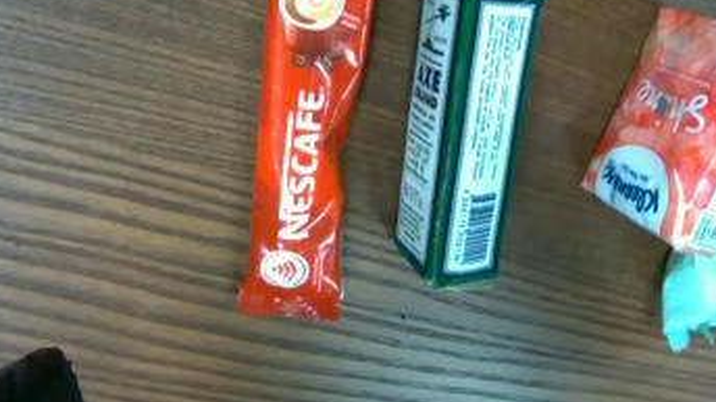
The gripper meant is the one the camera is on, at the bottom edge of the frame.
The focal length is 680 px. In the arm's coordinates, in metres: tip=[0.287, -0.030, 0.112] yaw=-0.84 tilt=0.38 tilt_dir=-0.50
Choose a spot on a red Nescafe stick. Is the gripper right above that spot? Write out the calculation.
Red Nescafe stick: pixel (317, 42)
Going straight down, the gripper lands at: (275, 138)
Offset right in the picture: about 0.013 m
Offset up in the picture: about 0.027 m
Picture right, in the arm's axes = (cos(yaw), sin(yaw)) = (cos(-0.84), sin(-0.84)) = (0.667, -0.745)
Picture up, in the arm's axes = (-sin(yaw), cos(yaw)) = (0.745, 0.667)
Move = offset right * picture right + offset up * picture up = 0.013 * (0.667, -0.745) + 0.027 * (0.745, 0.667) = (0.029, 0.008) m
Target = tip + move = (0.287, -0.030) + (0.029, 0.008) = (0.316, -0.022) m
Length of the move = sqrt(0.029^2 + 0.008^2) = 0.030 m
Lined up (within 0.02 m)? 0.030 >= 0.02, so no
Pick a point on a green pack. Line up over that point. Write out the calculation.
Green pack: pixel (463, 113)
Going straight down, the gripper lands at: (275, 138)
Offset right in the picture: about 0.050 m
Offset up in the picture: about 0.009 m
Picture right, in the arm's axes = (cos(yaw), sin(yaw)) = (cos(-0.84), sin(-0.84)) = (0.667, -0.745)
Picture up, in the arm's axes = (-sin(yaw), cos(yaw)) = (0.745, 0.667)
Move = offset right * picture right + offset up * picture up = 0.050 * (0.667, -0.745) + 0.009 * (0.745, 0.667) = (0.040, -0.031) m
Target = tip + move = (0.287, -0.030) + (0.040, -0.031) = (0.327, -0.061) m
Length of the move = sqrt(0.040^2 + (-0.031)^2) = 0.051 m
Lined up before moving (within 0.02 m)? 0.051 >= 0.02, so no
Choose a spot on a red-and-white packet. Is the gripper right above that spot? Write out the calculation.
Red-and-white packet: pixel (698, 144)
Going straight down, the gripper lands at: (275, 138)
Offset right in the picture: about 0.126 m
Offset up in the picture: about -0.006 m
Picture right, in the arm's axes = (cos(yaw), sin(yaw)) = (cos(-0.84), sin(-0.84)) = (0.667, -0.745)
Picture up, in the arm's axes = (-sin(yaw), cos(yaw)) = (0.745, 0.667)
Move = offset right * picture right + offset up * picture up = 0.126 * (0.667, -0.745) + (-0.006) * (0.745, 0.667) = (0.080, -0.098) m
Target = tip + move = (0.287, -0.030) + (0.080, -0.098) = (0.367, -0.128) m
Length of the move = sqrt(0.080^2 + (-0.098)^2) = 0.127 m
Lined up (within 0.02 m)? 0.127 >= 0.02, so no
